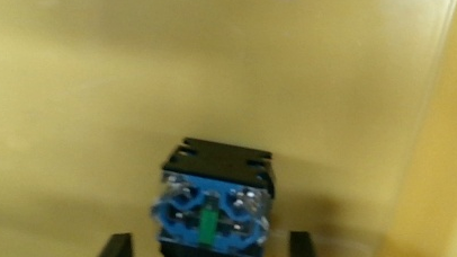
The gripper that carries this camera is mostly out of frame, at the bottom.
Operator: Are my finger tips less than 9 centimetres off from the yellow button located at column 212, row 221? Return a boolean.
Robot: True
